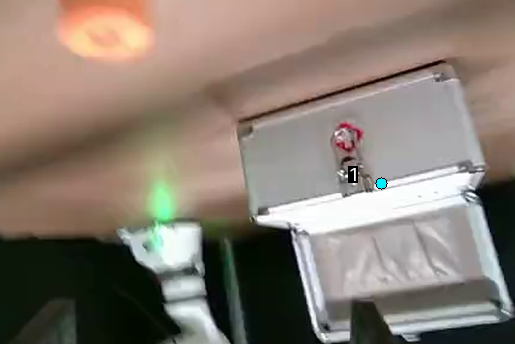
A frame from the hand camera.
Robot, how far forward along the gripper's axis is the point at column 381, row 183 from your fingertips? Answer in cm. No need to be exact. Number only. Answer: 33
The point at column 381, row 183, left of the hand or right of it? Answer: right
